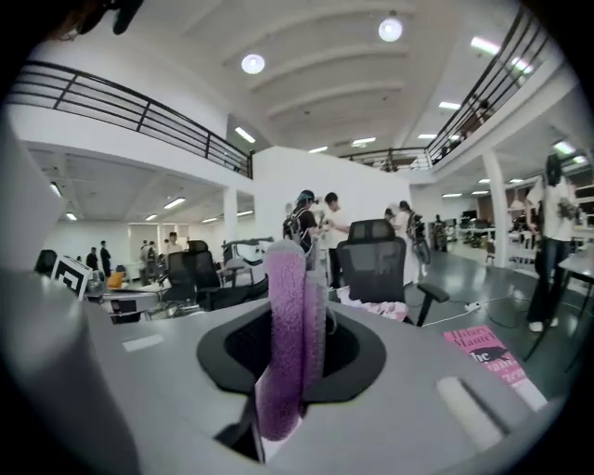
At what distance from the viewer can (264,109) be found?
15.029ft

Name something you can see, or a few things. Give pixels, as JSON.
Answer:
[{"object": "cloth", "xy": [283, 343]}]

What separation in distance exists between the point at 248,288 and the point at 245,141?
259.33 inches

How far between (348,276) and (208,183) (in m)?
3.20

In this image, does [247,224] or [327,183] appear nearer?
[327,183]

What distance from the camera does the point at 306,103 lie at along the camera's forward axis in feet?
14.38

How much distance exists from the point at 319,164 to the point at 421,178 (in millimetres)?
3503

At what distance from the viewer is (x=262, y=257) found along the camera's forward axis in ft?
9.40

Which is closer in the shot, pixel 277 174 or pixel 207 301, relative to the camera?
pixel 207 301

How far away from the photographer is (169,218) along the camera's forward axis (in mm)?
4773

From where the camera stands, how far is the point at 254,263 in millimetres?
2546

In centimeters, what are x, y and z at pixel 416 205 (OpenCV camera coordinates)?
(439.6, -98.1, 415.4)

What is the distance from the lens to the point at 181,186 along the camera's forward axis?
3030mm

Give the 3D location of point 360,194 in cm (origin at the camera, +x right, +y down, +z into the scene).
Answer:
(143.7, -84.4, 289.7)

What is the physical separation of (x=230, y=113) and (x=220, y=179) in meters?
2.61

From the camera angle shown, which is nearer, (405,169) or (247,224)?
(405,169)

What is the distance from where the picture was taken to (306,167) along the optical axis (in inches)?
129.65

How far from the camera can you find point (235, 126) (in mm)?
4579
